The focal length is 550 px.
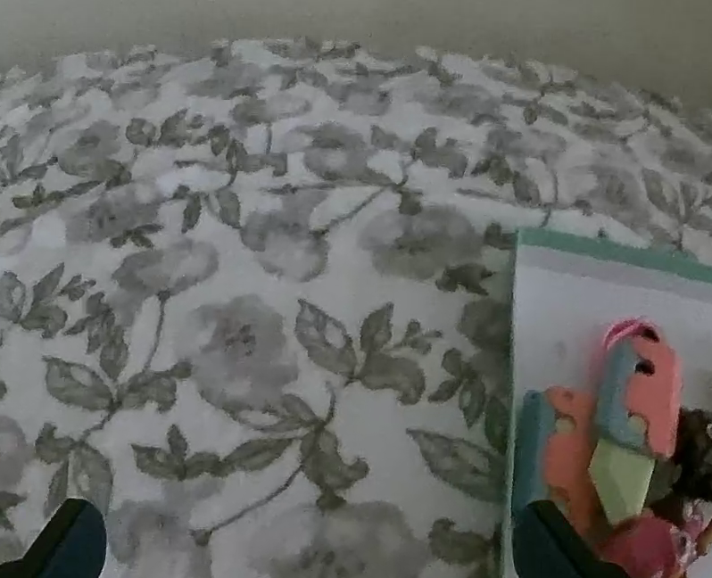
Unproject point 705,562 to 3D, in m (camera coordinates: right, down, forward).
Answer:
(0.183, 0.130, 0.212)

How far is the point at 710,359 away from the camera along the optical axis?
0.950ft

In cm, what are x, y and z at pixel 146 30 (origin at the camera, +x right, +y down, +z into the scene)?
(-23.1, -30.6, 55.3)

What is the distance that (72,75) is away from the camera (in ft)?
1.681

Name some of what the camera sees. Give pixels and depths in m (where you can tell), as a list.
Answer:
- teal-rimmed tray (524, 368)
- floral bedspread (148, 368): 0.283 m

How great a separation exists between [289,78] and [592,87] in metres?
0.296

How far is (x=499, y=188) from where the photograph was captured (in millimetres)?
378

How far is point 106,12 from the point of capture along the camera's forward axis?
534 millimetres

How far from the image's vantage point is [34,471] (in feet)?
0.786

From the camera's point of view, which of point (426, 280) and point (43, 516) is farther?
point (426, 280)

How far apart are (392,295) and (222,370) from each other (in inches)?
4.15

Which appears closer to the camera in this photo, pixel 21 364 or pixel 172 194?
pixel 21 364

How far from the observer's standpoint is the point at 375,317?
0.307 m

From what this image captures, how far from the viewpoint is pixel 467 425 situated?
0.266 meters

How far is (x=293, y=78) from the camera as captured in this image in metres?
0.477

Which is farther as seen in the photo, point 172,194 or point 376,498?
point 172,194

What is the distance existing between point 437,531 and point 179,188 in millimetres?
279

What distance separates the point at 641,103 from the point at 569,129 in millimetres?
128
